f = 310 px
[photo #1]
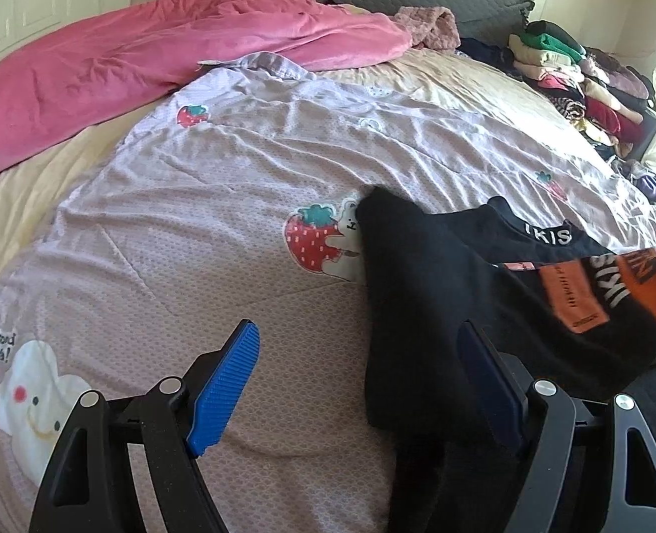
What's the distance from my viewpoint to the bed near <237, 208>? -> 0.266 m.
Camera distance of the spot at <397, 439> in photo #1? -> 0.156 m.
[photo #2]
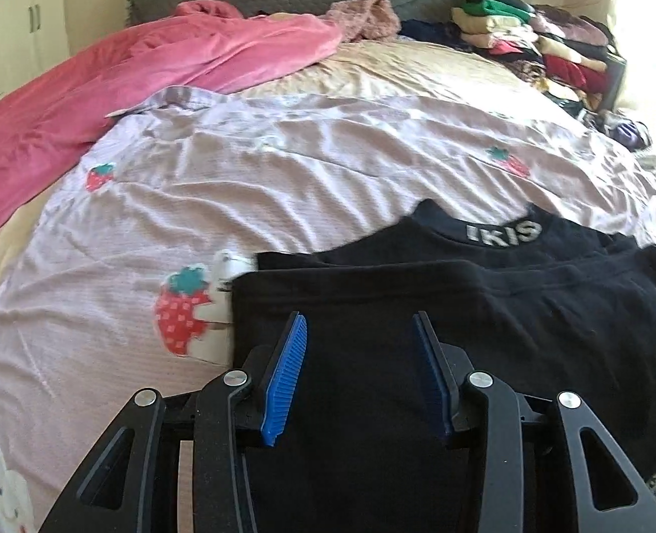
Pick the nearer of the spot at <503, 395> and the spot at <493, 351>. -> The spot at <503, 395>.
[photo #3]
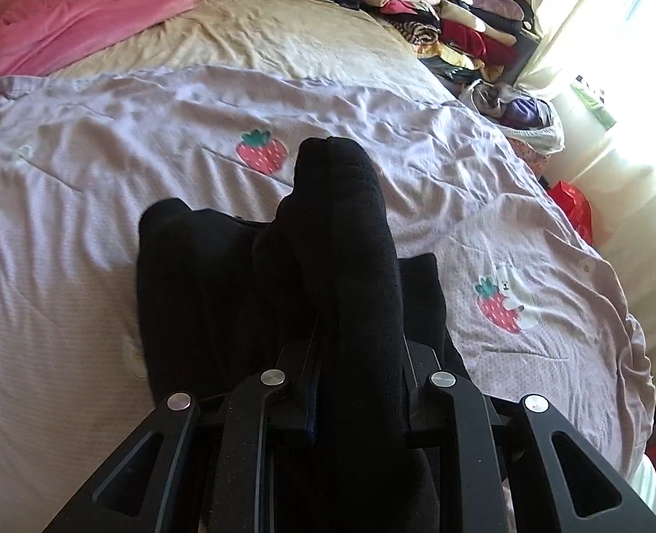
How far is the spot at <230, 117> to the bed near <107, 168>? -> 0.155 m.
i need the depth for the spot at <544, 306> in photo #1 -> 0.178 m.
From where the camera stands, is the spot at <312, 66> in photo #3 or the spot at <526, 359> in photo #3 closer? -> The spot at <526, 359> in photo #3.
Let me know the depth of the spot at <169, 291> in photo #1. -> 0.207 m.
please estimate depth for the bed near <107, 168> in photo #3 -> 0.237 m.
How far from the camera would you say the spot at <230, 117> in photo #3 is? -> 0.319 m.
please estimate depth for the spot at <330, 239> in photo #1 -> 0.255 m.
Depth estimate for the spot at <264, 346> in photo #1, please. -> 0.192 m.
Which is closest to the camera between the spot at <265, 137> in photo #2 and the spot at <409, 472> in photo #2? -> The spot at <409, 472> in photo #2.
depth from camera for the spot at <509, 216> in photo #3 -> 0.359 m.
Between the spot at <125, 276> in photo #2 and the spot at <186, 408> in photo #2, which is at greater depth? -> The spot at <125, 276> in photo #2.
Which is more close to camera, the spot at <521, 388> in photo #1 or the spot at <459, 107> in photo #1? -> The spot at <521, 388> in photo #1.
